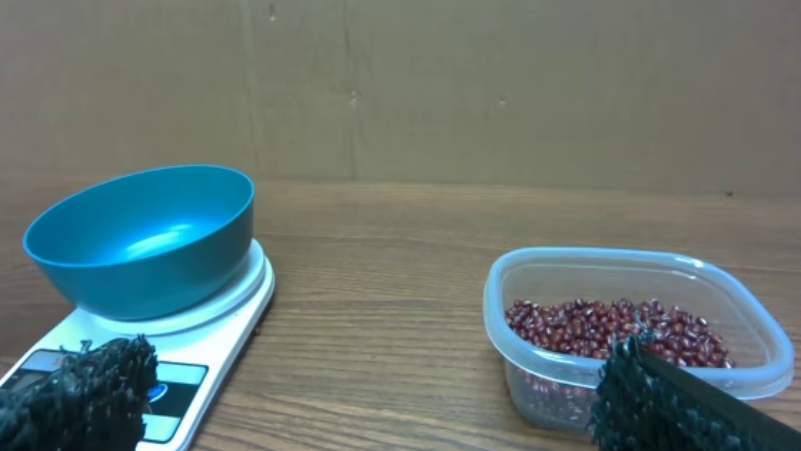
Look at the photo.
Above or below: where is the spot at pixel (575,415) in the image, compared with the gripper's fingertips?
In the image, the spot at pixel (575,415) is below the gripper's fingertips.
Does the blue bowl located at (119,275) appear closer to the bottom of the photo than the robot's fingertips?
No.
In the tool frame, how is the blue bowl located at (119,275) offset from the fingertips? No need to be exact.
Move the gripper 17 centimetres to the left, 10 centimetres down and 18 centimetres forward.
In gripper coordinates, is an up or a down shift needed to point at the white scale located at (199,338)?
It's down.
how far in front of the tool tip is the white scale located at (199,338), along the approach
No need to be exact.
Estimated 19 centimetres.
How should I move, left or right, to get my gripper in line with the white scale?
From what I can see, left.
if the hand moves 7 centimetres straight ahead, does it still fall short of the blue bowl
yes
